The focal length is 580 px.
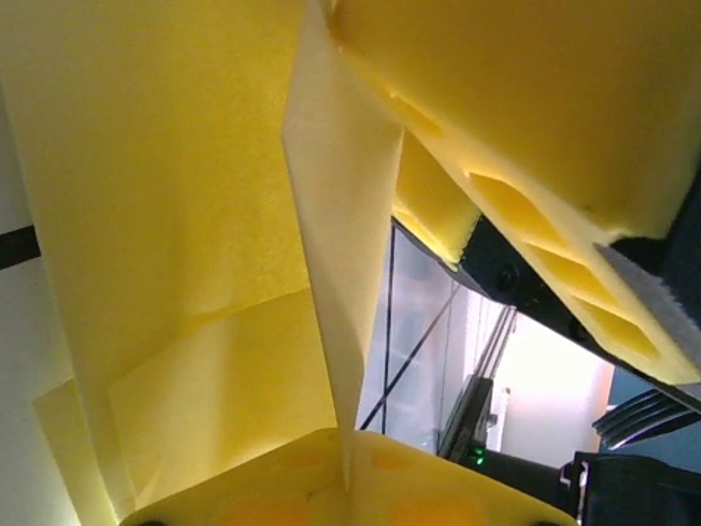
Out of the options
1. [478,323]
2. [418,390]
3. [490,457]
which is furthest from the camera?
[478,323]

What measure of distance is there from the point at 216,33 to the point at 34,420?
6.2cm

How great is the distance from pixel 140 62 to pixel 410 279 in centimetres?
16.0

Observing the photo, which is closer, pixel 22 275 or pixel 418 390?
pixel 22 275

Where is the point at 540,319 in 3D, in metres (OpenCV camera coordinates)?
(0.042, 0.013, 0.132)

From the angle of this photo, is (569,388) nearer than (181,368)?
No

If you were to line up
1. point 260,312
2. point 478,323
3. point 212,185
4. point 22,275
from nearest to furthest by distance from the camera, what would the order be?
point 22,275 → point 212,185 → point 260,312 → point 478,323

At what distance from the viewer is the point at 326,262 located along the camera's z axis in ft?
0.29

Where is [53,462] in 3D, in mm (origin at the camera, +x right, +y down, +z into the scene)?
(-40, 27, 76)

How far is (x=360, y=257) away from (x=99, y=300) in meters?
0.04

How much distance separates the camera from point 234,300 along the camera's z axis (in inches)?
4.33

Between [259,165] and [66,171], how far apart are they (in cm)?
4.3

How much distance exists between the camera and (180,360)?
9.7cm

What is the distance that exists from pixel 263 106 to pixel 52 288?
0.170ft

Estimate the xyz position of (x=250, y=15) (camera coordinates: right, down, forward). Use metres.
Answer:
(-0.017, -0.042, 0.097)

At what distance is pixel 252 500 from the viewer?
7.1 centimetres

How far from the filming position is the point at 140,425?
0.09m

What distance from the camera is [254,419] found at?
0.12 meters

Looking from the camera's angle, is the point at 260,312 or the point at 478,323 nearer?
the point at 260,312

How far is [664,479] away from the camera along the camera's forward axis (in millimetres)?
332

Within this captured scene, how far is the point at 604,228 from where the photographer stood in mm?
48

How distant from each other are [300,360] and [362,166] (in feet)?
0.21

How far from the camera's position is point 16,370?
0.225 feet
